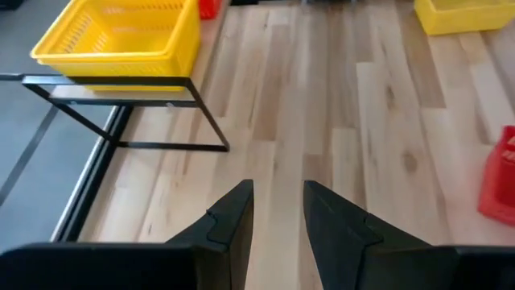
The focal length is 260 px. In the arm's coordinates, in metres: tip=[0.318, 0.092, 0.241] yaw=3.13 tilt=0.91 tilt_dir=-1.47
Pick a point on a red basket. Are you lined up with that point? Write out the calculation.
Red basket: pixel (496, 208)
Where the gripper would land if lowered vertically: (297, 268)
Gap right in the picture: about 0.237 m
Gap up in the picture: about 0.056 m
Picture right, in the arm's axes = (cos(yaw), sin(yaw)) = (cos(3.13), sin(3.13)) = (-1.000, 0.012)
Picture up, in the arm's axes = (-sin(yaw), cos(yaw)) = (-0.012, -1.000)
Move = gap right * picture right + gap up * picture up = 0.237 * (-1.000, 0.012) + 0.056 * (-0.012, -1.000) = (-0.238, -0.053) m
New position = tip + move = (0.318, 0.092) + (-0.238, -0.053) = (0.080, 0.039) m
Length of the move = sqrt((-0.238)^2 + (-0.053)^2) = 0.244 m
Lined up (within 0.02 m)? 0.244 >= 0.02, so no
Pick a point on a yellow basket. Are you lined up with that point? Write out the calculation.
Yellow basket: pixel (111, 37)
Where the gripper would land if lowered vertically: (297, 268)
Gap right in the picture: about -0.222 m
Gap up in the picture: about 0.265 m
Picture right, in the arm's axes = (cos(yaw), sin(yaw)) = (cos(3.13), sin(3.13)) = (-1.000, 0.012)
Picture up, in the arm's axes = (-sin(yaw), cos(yaw)) = (-0.012, -1.000)
Move = gap right * picture right + gap up * picture up = -0.222 * (-1.000, 0.012) + 0.265 * (-0.012, -1.000) = (0.219, -0.268) m
New position = tip + move = (0.318, 0.092) + (0.219, -0.268) = (0.537, -0.176) m
Length of the move = sqrt(0.219^2 + (-0.268)^2) = 0.346 m
Lined up (within 0.02 m)? 0.346 >= 0.02, so no
